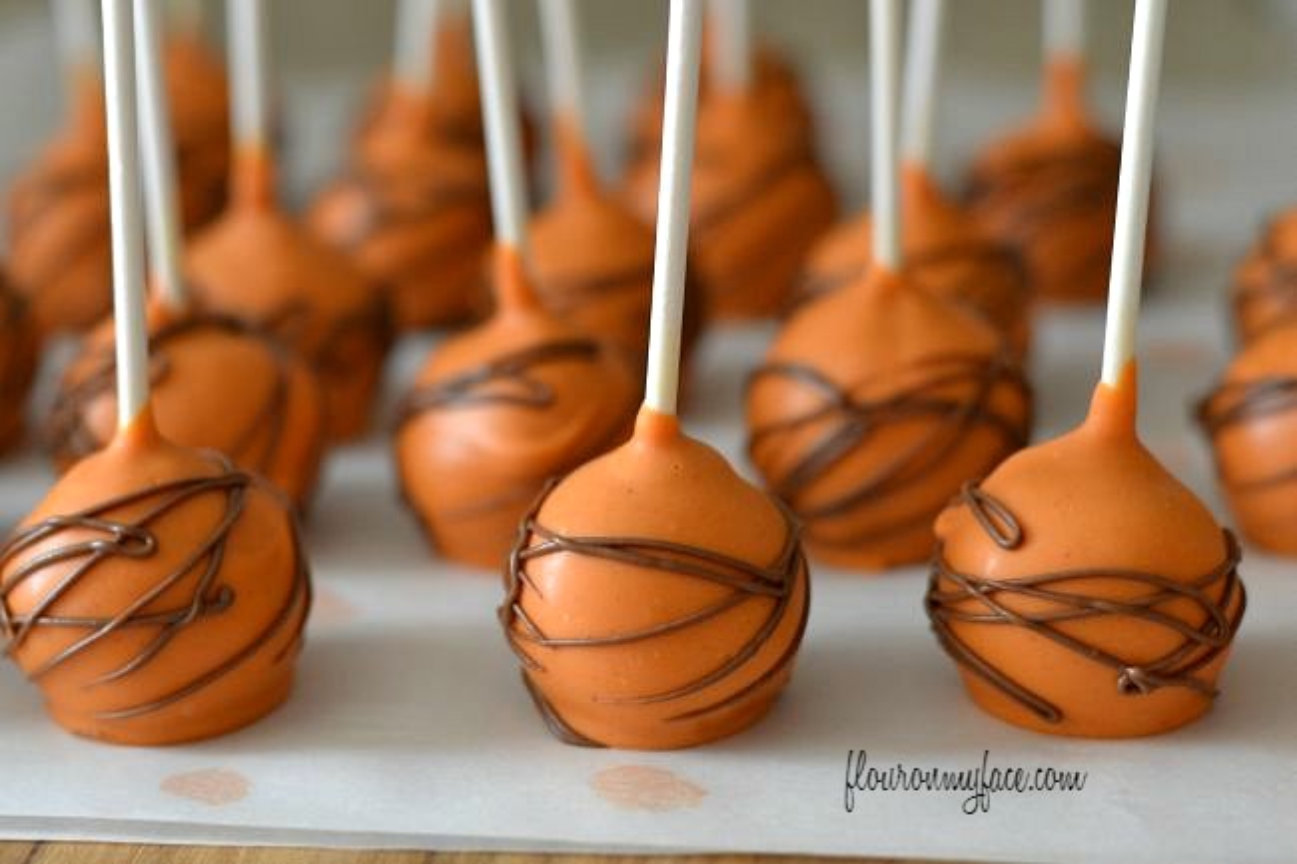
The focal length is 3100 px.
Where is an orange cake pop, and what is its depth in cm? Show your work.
Position in the image: (1086, 585)
Edge pixels: (1058, 441), (1114, 737)
Span in pixels = √((1114 - 1058)² + (737 - 441)²) = 301 px
True span ≈ 3.8 cm
Distance from the camera = focal length × true span / span in pixels = 3100 × 3.8 / 301 = 39.1 cm
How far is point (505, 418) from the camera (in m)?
0.45
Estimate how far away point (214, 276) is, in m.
0.51
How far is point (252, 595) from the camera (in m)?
0.40
